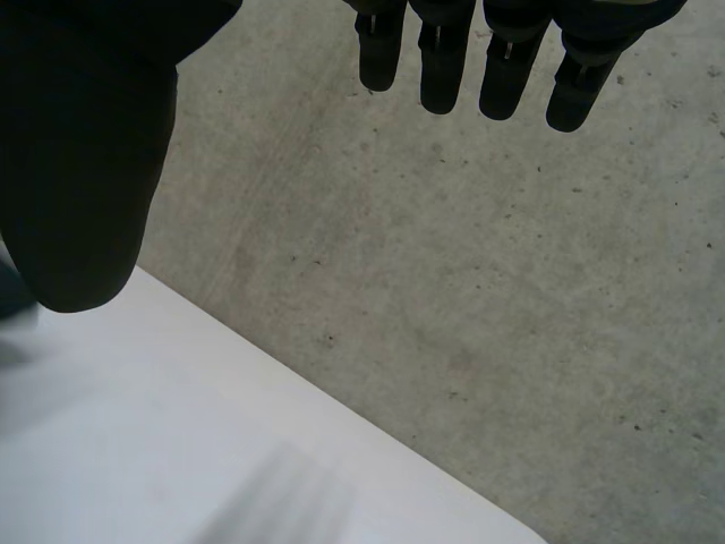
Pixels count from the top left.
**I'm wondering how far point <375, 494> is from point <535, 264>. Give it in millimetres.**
Estimated: 368 millimetres.

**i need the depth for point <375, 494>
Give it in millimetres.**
Approximately 515 millimetres.

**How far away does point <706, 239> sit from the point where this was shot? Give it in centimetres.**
I'd estimate 58.0 centimetres.

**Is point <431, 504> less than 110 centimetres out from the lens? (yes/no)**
yes

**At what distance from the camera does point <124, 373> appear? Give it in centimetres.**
The depth is 47.0 centimetres.

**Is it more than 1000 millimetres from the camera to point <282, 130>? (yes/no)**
no

